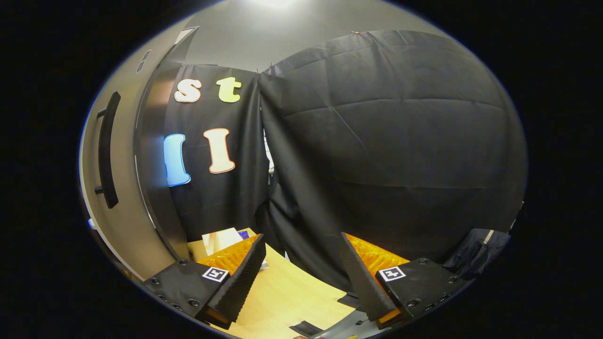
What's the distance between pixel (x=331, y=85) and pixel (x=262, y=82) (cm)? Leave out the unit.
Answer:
66.3
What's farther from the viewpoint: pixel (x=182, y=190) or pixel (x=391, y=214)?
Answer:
pixel (x=182, y=190)
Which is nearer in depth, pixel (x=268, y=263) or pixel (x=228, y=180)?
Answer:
pixel (x=268, y=263)
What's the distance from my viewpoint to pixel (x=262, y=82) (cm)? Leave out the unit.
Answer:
92.5
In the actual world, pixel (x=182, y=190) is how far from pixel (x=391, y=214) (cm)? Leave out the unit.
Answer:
102.5
